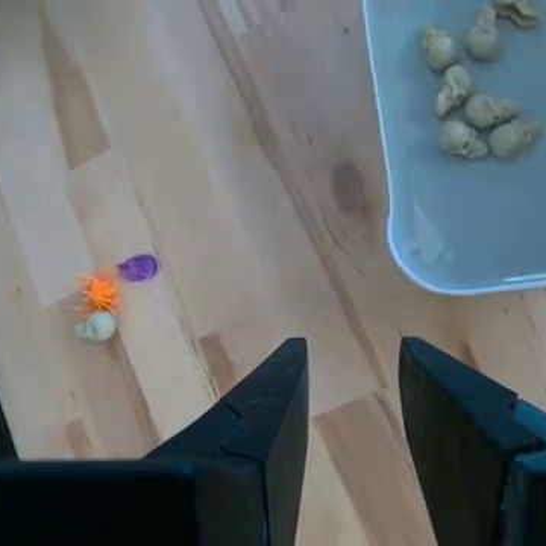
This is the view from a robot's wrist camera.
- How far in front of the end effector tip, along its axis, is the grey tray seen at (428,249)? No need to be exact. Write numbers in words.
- Fourteen centimetres.
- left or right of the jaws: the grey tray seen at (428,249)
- Right.
